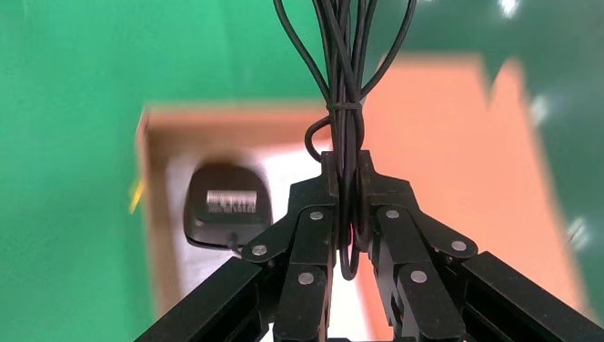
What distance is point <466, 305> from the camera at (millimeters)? The depth is 97mm.
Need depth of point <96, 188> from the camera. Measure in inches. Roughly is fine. Somewhere near 11in.
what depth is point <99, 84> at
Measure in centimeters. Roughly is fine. Point <99, 84> sits about 31cm away.
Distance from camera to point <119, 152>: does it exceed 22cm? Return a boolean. true
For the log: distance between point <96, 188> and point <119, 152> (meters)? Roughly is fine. It's about 0.03m.
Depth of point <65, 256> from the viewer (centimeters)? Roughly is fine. The depth is 27cm.
